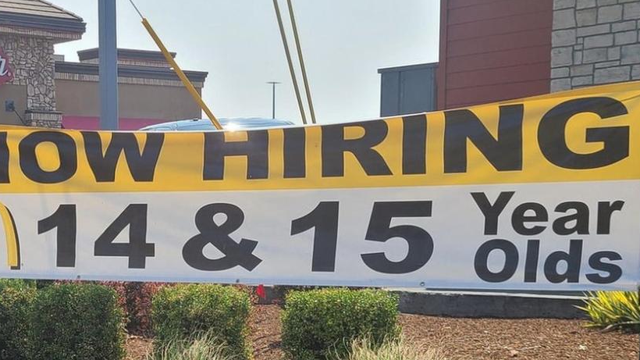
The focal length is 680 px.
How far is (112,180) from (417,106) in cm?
781

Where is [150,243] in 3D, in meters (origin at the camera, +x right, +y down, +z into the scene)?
(-1.23, 0.46, 4.87)

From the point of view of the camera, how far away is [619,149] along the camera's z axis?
3976 mm

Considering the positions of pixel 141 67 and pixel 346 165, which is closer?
pixel 346 165

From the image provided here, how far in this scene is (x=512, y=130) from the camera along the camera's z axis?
13.9 feet

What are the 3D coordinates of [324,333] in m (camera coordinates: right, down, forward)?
(0.03, 1.12, 4.94)

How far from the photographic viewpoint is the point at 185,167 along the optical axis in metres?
4.86

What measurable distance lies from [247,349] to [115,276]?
1.29m

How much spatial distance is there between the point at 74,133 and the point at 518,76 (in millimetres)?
6898

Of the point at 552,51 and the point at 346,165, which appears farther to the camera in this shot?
the point at 552,51

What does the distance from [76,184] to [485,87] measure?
22.8ft

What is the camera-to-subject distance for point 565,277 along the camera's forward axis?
4076 mm

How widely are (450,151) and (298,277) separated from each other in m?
1.33

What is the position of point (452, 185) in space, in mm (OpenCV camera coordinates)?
(845, 35, 4360)

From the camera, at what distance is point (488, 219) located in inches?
168

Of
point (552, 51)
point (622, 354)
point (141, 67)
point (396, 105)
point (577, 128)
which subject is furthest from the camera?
point (141, 67)

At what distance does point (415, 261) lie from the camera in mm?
4414

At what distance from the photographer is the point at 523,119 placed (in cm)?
420

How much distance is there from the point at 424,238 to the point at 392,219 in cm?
24

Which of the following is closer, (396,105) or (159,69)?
(396,105)

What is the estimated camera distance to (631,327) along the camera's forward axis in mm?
5919

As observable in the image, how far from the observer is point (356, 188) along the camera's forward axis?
4.55m

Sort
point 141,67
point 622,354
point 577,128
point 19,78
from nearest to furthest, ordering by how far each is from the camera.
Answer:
point 577,128 < point 622,354 < point 19,78 < point 141,67
